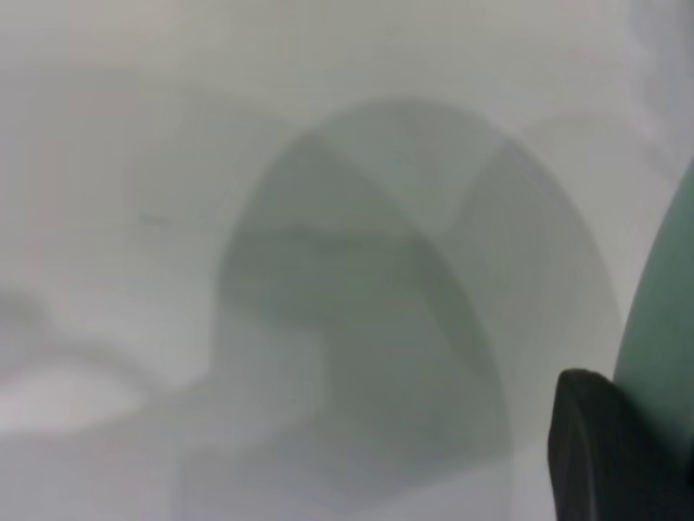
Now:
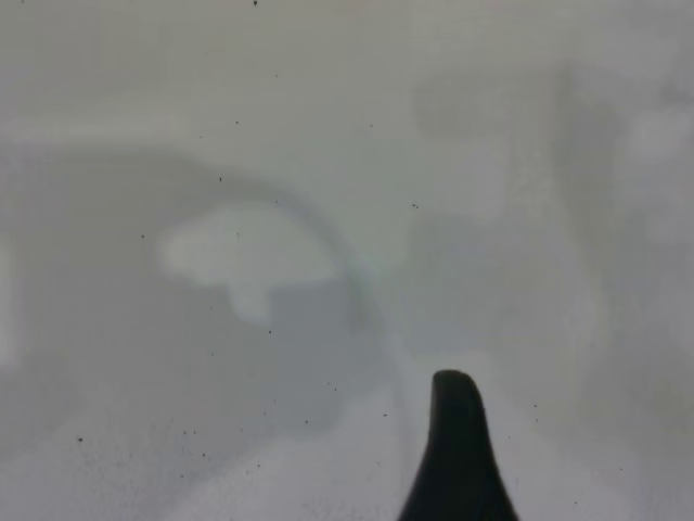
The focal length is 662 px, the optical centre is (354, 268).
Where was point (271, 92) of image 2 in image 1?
[158, 307]
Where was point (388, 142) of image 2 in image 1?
[304, 370]
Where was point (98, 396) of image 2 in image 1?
out of view
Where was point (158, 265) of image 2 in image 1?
out of view
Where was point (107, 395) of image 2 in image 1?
out of view
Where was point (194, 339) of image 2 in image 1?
out of view
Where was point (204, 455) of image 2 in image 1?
out of view
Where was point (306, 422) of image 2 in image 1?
out of view
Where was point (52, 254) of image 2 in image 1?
out of view
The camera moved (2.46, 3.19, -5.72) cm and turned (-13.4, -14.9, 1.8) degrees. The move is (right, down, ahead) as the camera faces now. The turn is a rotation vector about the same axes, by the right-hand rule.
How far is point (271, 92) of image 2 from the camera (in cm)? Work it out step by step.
Match in image 1: (158, 307)
Lens distortion: small
Corrected for the turn = (158, 307) rotated by (13.4, 14.9, -1.8) degrees = (334, 155)
Shift in x = 334 - 271 = 63 px
Pixels from centre = 334 - 354 = -20 px
Depth = (focal length × move right - pixels from centre × move ahead) / shift = (662 × 2.46 - (-20) × (-5.72)) / 63 = (1628.52 - 114.4) / 63 = 1514.12 / 63 = 24.0 cm
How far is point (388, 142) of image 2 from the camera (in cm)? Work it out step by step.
Match in image 1: (304, 370)
Lens distortion: small
Corrected for the turn = (304, 370) rotated by (13.4, 14.9, -1.8) degrees = (479, 213)
Shift in x = 479 - 388 = 91 px
Pixels from centre = 479 - 354 = 125 px
Depth = (focal length × move right - pixels from centre × move ahead) / shift = (662 × 2.46 - 125 × (-5.72)) / 91 = (1628.52 - (-715)) / 91 = 2343.52 / 91 = 25.8 cm
